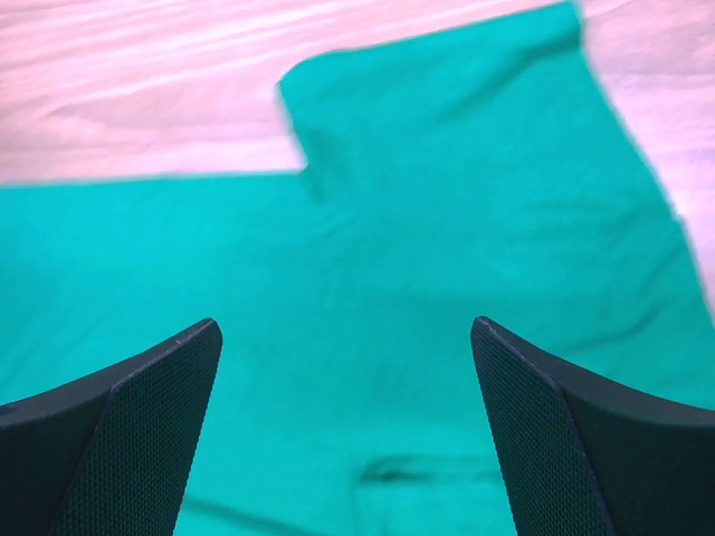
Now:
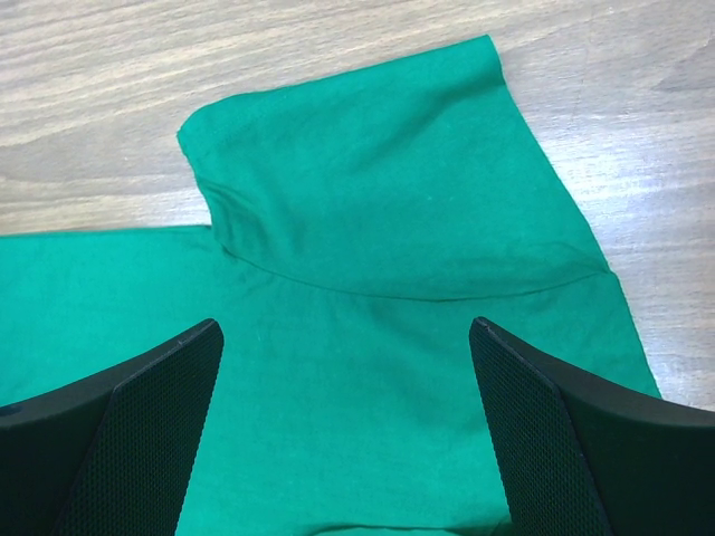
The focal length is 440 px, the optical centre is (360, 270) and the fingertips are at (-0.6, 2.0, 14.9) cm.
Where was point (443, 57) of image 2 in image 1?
[530, 20]
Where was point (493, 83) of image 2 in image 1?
[573, 45]
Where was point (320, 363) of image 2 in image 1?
[395, 300]
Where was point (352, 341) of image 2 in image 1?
[427, 278]
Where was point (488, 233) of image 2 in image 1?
[562, 181]
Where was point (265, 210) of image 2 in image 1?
[353, 157]
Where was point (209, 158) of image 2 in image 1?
[303, 108]
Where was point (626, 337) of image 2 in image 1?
[687, 277]
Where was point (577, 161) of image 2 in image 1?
[647, 116]
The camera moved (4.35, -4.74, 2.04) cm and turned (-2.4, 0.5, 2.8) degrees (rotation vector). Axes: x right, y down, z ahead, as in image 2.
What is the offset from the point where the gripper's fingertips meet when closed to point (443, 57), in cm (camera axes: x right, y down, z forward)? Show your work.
Same point in image 1: (530, 20)
Lens distortion: small
Corrected for the turn = (530, 20) rotated by (2.4, -0.5, -2.8) degrees = (517, -12)
Parallax in x = 517 - 443 = 74 px
Pixels from centre = 517 - 360 = 157 px
Depth = (focal length * move right - pixels from centre * move ahead) / parallax = (440 * 4.35 - 157 * 2.04) / 74 = (1914 - 320.28) / 74 = 1593.72 / 74 = 21.5 cm
Right of the camera = (x - centre x) * depth / focal length = (443 - 360) * 21.5 / 440 = 4.1 cm
Down from the camera = (y - centre y) * depth / focal length = (57 - 270) * 21.5 / 440 = -10.4 cm
From the fingertips = (right, down, depth) - fingertips = (4.1, -10.4, 21.5) - (-0.6, 2.0, 14.9) = (4.7, -12.4, 6.6) cm
Between the fingers? no
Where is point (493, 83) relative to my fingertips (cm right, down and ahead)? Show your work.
Same point in image 1: (573, 45)
Lens distortion: small
Corrected for the turn = (573, 45) rotated by (2.4, -0.5, -2.8) degrees = (561, 12)
Parallax in y = 12 - 83 = -71 px
Pixels from centre = 12 - 270 = -258 px
Depth = (focal length * move down - pixels from centre * move ahead) / parallax = (440 * (-4.74) - (-258) * 2.04) / (-71) = (-2085.6 - (-526.32)) / (-71) = -1559.28 / (-71) = 22.0 cm
Right of the camera: about 6.7 cm
Down from the camera: about -9.5 cm
From the fingertips = (right, down, depth) - fingertips = (6.7, -9.5, 22.0) - (-0.6, 2.0, 14.9) = (7.3, -11.5, 7.1) cm
Between the fingers? no
